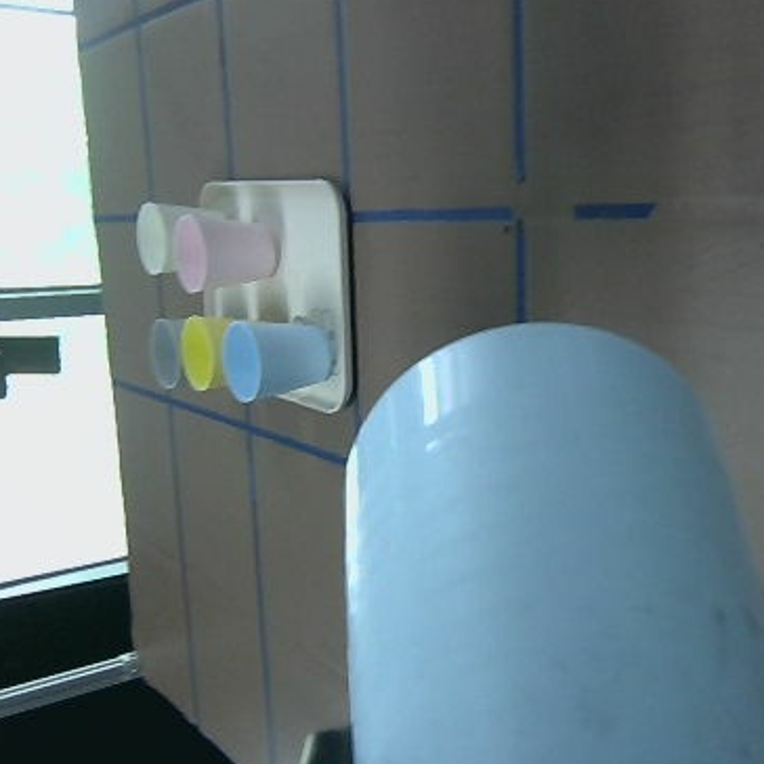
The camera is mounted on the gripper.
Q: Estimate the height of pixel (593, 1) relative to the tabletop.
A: about 0mm
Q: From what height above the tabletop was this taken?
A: about 471mm
